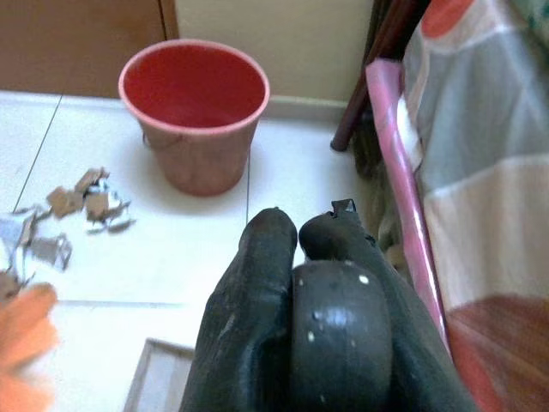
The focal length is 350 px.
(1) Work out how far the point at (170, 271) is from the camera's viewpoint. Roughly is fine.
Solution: Roughly 0.79 metres.
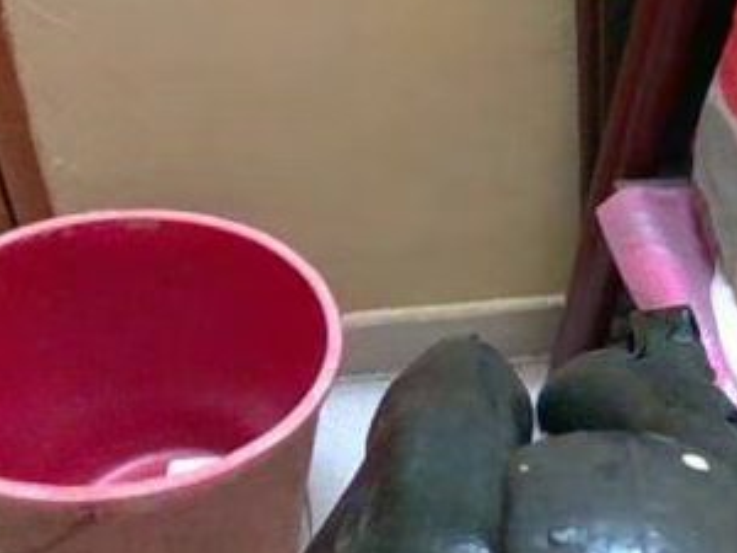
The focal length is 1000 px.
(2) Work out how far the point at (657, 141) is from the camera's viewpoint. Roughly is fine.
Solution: Roughly 0.74 metres.
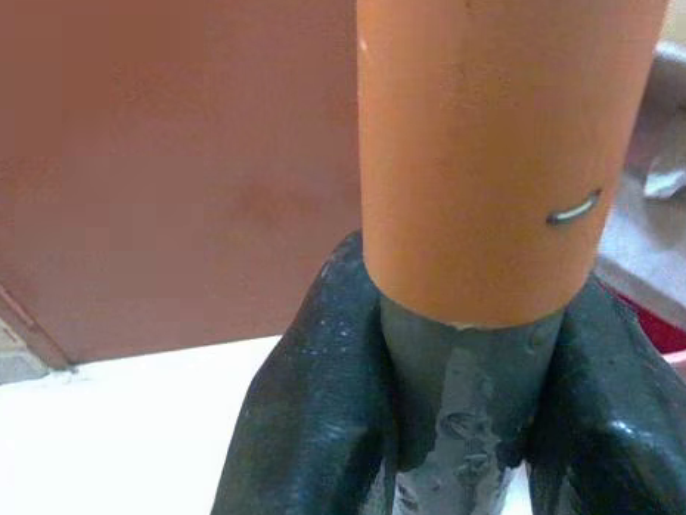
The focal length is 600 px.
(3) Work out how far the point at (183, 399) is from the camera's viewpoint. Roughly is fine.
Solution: Roughly 1.01 metres.
